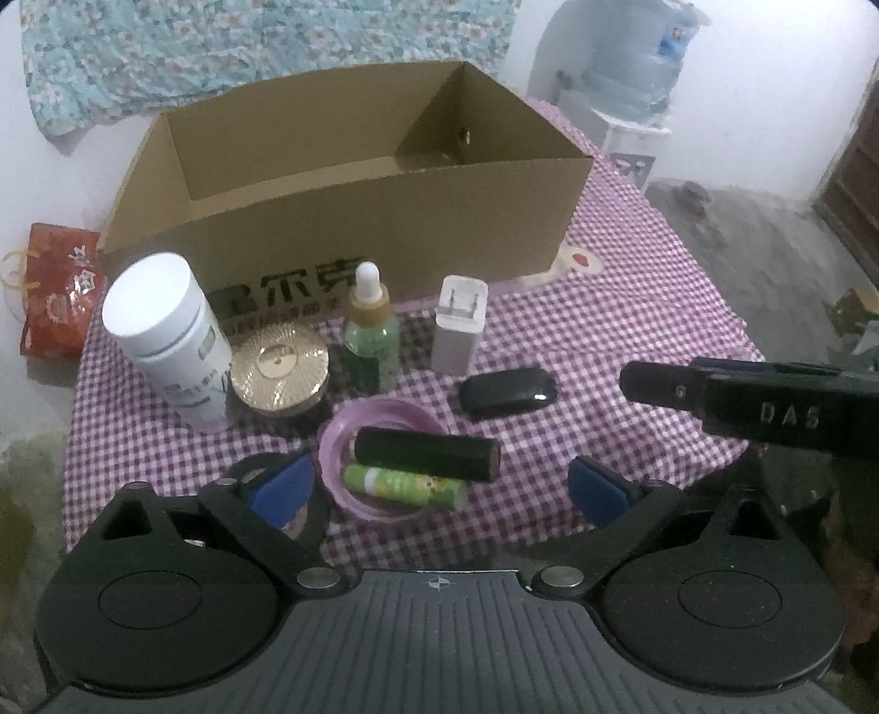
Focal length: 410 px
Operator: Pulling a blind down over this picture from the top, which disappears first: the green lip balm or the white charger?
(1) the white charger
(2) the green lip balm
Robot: 1
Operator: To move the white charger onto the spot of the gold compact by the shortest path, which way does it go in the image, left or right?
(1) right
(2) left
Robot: 2
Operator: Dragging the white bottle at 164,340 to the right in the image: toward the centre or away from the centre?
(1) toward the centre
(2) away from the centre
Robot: 1
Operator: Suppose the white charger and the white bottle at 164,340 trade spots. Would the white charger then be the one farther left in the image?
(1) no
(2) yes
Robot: 2
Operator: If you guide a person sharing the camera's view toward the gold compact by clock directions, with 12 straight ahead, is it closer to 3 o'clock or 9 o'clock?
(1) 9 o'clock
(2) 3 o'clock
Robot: 1
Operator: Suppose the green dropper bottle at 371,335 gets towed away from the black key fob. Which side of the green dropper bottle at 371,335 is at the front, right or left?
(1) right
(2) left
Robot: 2
